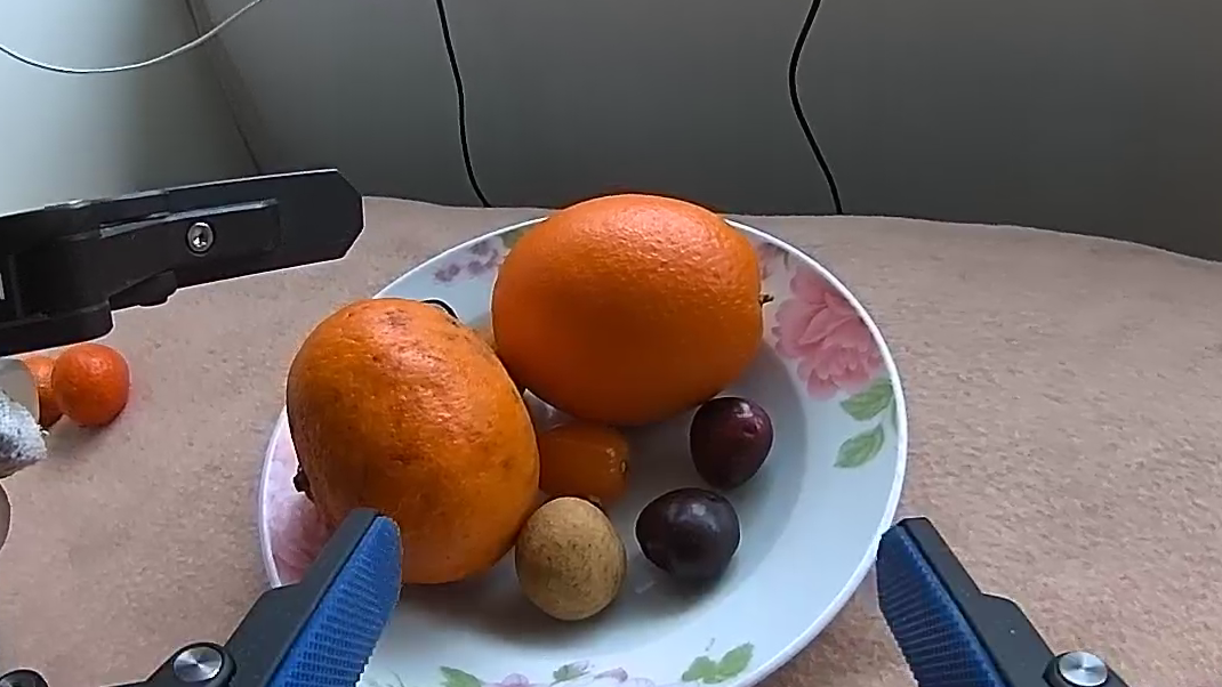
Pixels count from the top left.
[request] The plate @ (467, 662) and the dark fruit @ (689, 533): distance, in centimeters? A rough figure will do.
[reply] 6 centimetres
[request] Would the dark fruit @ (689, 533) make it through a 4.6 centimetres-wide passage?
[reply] Yes
